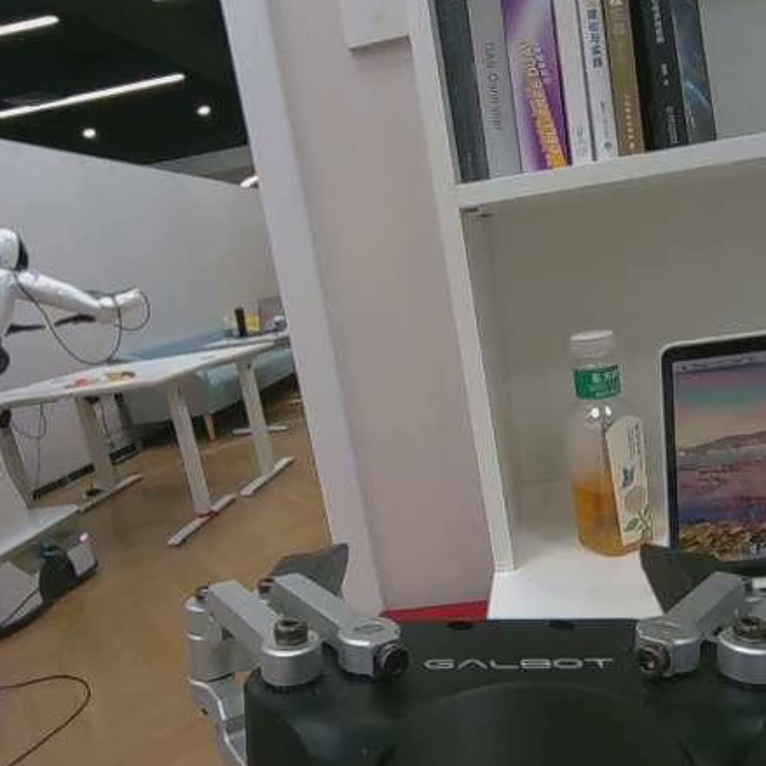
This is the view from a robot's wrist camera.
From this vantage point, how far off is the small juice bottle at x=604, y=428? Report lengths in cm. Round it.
Estimated at 59 centimetres.
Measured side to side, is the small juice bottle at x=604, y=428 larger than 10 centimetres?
no
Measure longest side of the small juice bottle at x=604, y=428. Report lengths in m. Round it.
I'd guess 0.20 metres.
